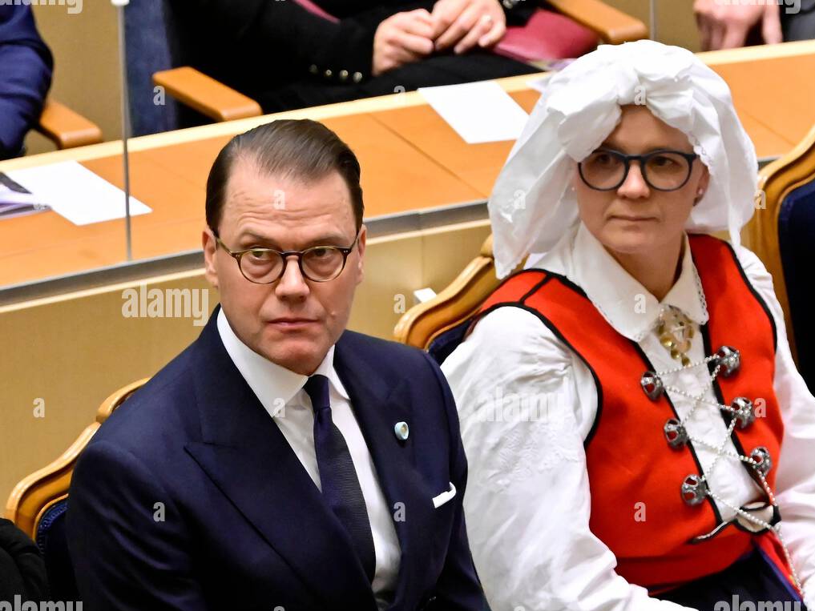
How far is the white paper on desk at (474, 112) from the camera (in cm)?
655.5
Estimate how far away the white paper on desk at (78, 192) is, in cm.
584.0
